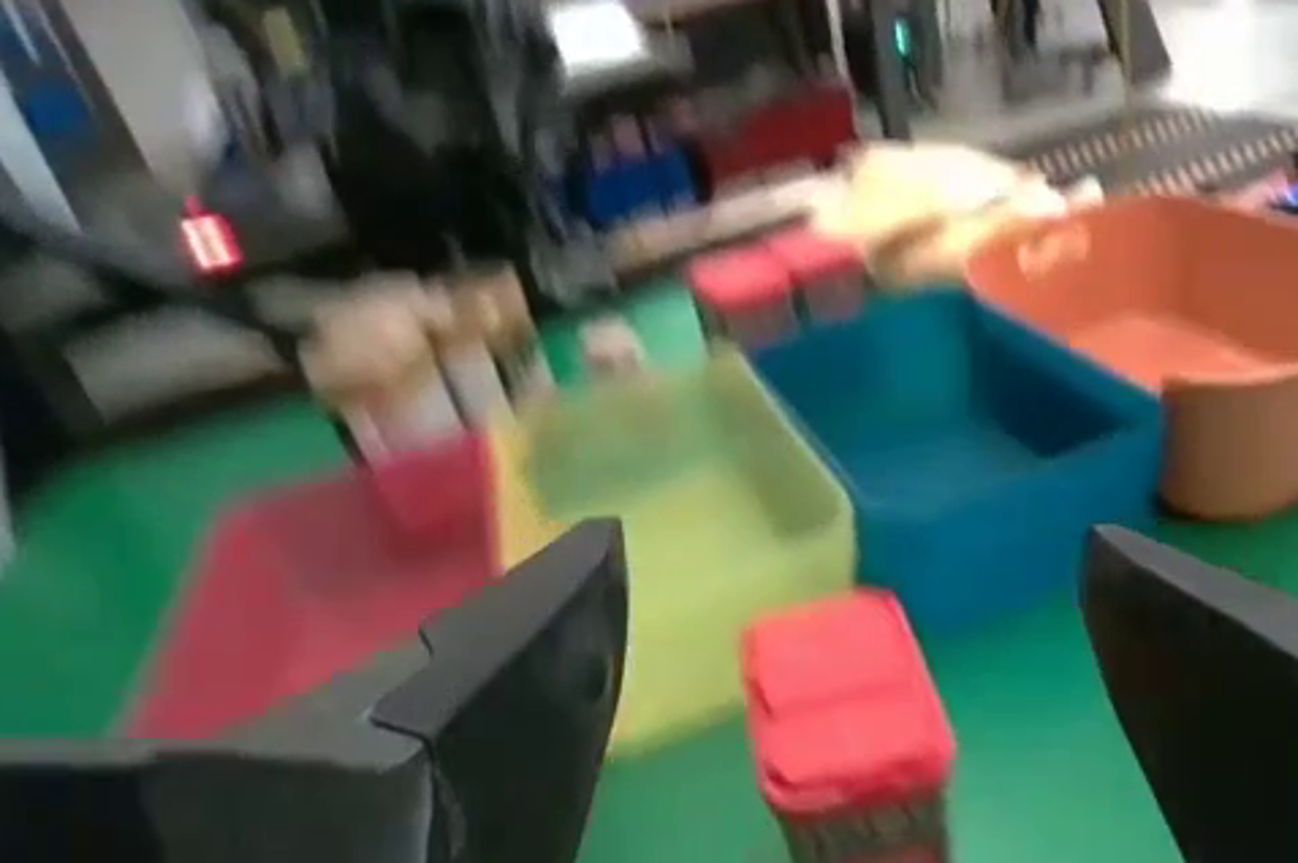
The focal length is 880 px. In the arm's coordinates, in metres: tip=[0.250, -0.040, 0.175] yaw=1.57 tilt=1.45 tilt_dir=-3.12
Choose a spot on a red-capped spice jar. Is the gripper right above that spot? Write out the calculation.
Red-capped spice jar: at (848, 715)
Where the gripper would land: below the picture
Gap right in the picture ≈ -0.009 m
Gap up in the picture ≈ 0.071 m
Picture right, in the arm's axes = (cos(yaw), sin(yaw)) = (cos(1.57), sin(1.57)) = (0.001, 1.000)
Picture up, in the arm's axes = (-sin(yaw), cos(yaw)) = (-1.000, 0.001)
Move = gap right × picture right + gap up × picture up = -0.009 × (0.001, 1.000) + 0.071 × (-1.000, 0.001) = (-0.071, -0.009) m
Target = tip + move = (0.250, -0.040) + (-0.071, -0.009) = (0.179, -0.049) m
Distance to move = √((-0.071)² + (-0.009)²) = 0.072 m
Lined up (within 0.02 m)? 0.072 ≥ 0.02, so no
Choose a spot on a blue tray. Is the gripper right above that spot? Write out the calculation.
Blue tray: at (987, 440)
Where the gripper would land: below the picture
Gap right in the picture ≈ 0.071 m
Gap up in the picture ≈ 0.307 m
Picture right, in the arm's axes = (cos(yaw), sin(yaw)) = (cos(1.57), sin(1.57)) = (0.001, 1.000)
Picture up, in the arm's axes = (-sin(yaw), cos(yaw)) = (-1.000, 0.001)
Move = gap right × picture right + gap up × picture up = 0.071 × (0.001, 1.000) + 0.307 × (-1.000, 0.001) = (-0.307, 0.071) m
Target = tip + move = (0.250, -0.040) + (-0.307, 0.071) = (-0.057, 0.031) m
Distance to move = √((-0.307)² + 0.071²) = 0.315 m
Lined up (within 0.02 m)? 0.315 ≥ 0.02, so no
